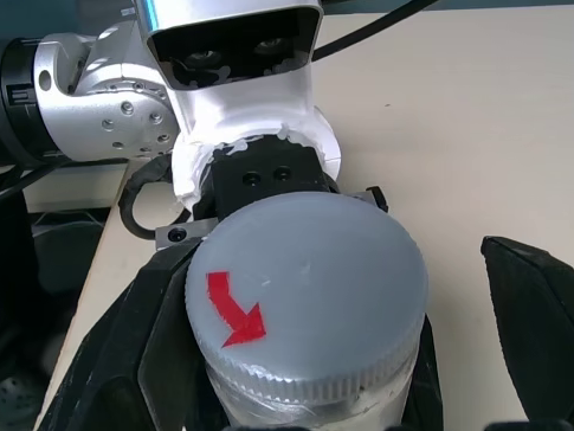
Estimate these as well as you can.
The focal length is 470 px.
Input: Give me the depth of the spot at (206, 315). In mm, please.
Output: 92 millimetres
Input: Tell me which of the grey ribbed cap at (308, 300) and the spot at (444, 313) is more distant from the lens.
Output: the spot at (444, 313)
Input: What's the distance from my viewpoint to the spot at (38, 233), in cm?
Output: 110.5 centimetres
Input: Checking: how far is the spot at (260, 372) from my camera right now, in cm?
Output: 8.3 centimetres
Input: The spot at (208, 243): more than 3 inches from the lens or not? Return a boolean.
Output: true
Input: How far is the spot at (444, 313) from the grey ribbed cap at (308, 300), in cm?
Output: 20.2 centimetres
